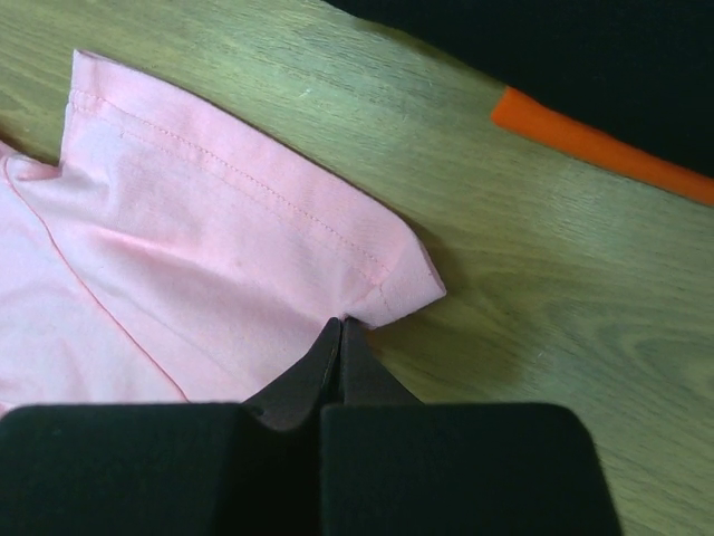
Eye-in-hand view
Question: Guess how far the spot at (x=395, y=386) is from the lens. Report lengths in cm.
Answer: 8.8 centimetres.

Question: Which one is deeper in the image, the spot at (x=608, y=30) or the spot at (x=655, y=413)?
Answer: The spot at (x=655, y=413).

Question: Estimate the camera's range to the spot at (x=123, y=393). Report lengths in cm.
Answer: 20.8 centimetres.

